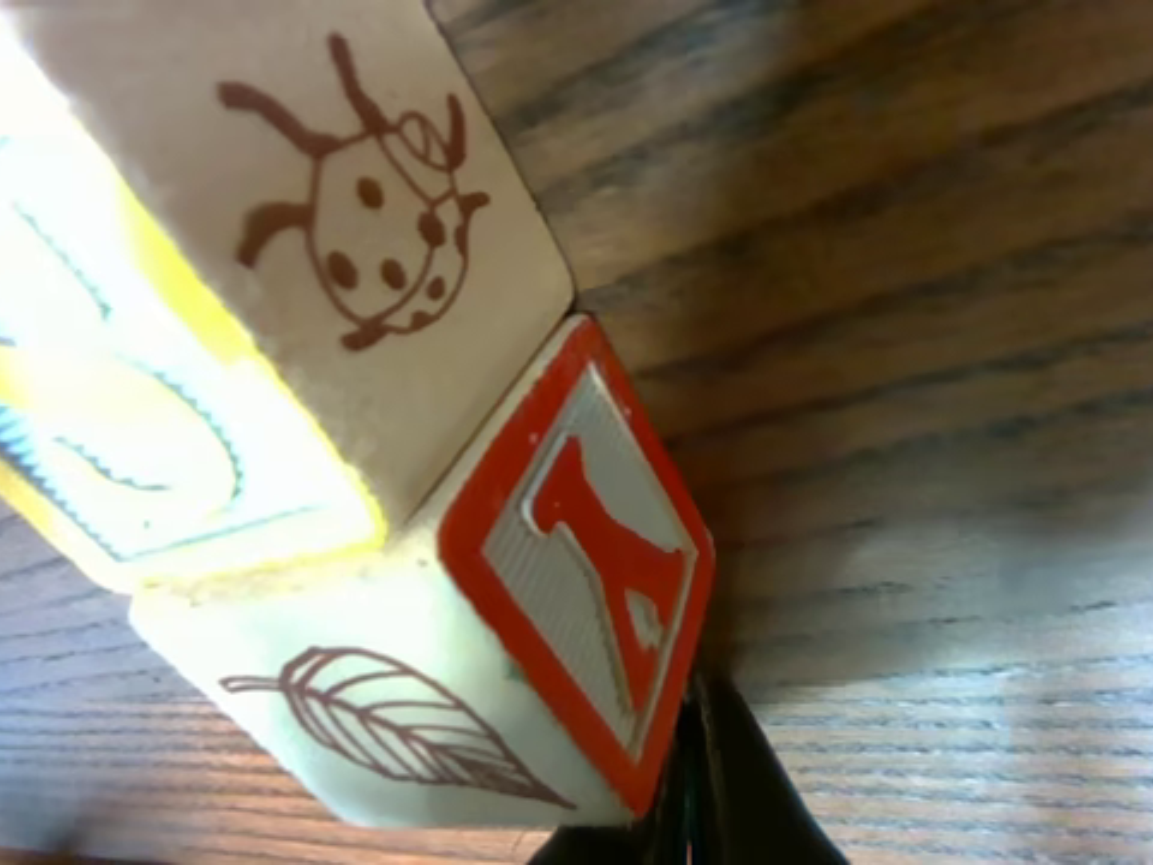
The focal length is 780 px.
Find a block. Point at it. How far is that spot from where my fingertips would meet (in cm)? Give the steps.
Where the fingertips would meet: at (683, 715), depth ≈ 9.5 cm
Block: at (447, 671), depth ≈ 5.2 cm
Ahead = object depth - fingertip depth = 5.2 - 9.5 = -4.3 cm
Right of the fingertips ≈ -1.6 cm
Down from the fingertips ≈ -1.9 cm
Straight-line distance = √(ahead² + right² + down²) = √((-4.3)² + (-1.6)² + (-1.9)²) = 5.0 cm
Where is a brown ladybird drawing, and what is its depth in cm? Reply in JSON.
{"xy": [385, 215], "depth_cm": 5.0}
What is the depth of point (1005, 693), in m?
0.085
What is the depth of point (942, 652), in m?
0.084
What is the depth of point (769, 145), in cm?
5.8
